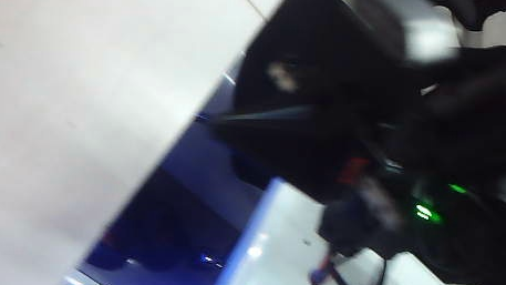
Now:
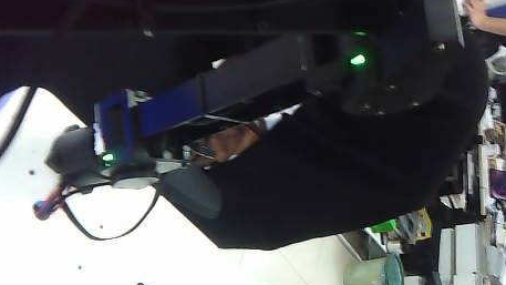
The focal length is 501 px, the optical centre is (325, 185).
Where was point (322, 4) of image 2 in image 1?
moved
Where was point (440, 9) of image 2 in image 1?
moved
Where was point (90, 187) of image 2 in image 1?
[354, 253]
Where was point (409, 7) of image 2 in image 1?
moved
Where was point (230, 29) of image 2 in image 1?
moved
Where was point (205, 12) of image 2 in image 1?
moved
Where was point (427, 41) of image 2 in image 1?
moved
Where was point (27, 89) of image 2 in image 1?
hidden
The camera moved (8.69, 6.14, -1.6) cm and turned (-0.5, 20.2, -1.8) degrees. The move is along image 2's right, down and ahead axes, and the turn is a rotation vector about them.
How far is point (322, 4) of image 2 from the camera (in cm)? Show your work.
Match in image 1: it moved, so can't triangulate
Depth by eye ≈ 24.1 cm
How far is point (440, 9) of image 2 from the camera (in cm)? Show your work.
Match in image 1: it moved, so can't triangulate
Depth by eye ≈ 24.6 cm
